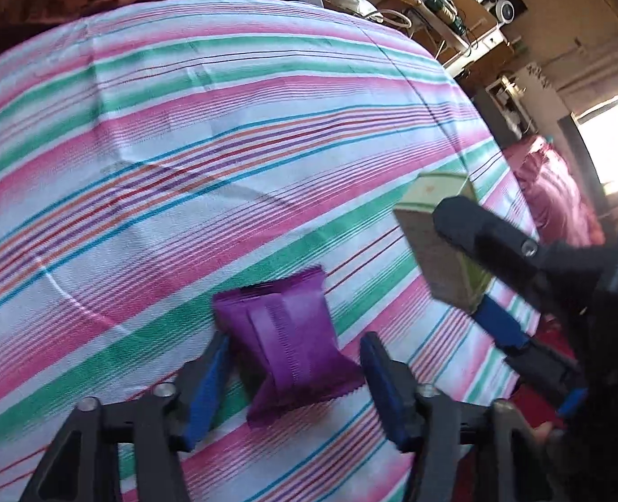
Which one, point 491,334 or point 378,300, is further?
point 378,300

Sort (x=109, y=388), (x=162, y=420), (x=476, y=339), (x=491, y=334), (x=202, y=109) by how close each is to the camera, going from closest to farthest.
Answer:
(x=162, y=420)
(x=109, y=388)
(x=491, y=334)
(x=202, y=109)
(x=476, y=339)

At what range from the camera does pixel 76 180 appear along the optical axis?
0.102 meters

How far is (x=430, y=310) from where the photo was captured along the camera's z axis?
7.32 inches

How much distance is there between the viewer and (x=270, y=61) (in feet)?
0.608

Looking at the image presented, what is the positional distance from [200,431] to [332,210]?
13.9cm

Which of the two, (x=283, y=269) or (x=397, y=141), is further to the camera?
(x=397, y=141)

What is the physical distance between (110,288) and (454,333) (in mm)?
232

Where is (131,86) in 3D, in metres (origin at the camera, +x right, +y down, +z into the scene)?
(-0.112, -0.109, 0.127)

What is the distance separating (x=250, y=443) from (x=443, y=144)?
32.6cm

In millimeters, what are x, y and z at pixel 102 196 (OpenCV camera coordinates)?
(-103, -29, 108)

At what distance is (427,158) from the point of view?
0.800 feet

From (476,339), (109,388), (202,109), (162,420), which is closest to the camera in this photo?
(162,420)

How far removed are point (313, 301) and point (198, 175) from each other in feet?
0.293

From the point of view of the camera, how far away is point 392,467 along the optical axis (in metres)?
0.134

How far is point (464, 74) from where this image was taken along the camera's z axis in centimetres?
165.7

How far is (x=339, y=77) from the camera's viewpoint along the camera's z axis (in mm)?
219

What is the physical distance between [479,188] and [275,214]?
27.5 centimetres

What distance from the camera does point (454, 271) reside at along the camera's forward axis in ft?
0.317

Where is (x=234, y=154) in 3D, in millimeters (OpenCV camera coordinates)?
(-43, -56, 149)

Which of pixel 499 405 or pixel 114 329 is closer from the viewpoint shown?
pixel 499 405

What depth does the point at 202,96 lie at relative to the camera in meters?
0.149

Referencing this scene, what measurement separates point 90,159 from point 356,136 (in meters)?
0.185
